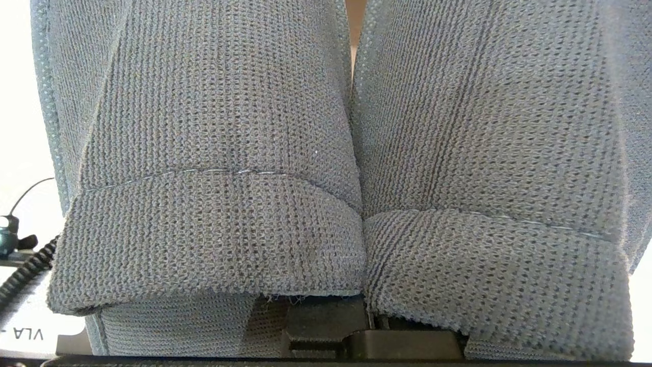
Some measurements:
The distance between the lens and point 51,323 is 35 cm.
Along the camera's viewing axis, point 27,306 is 35 cm out.
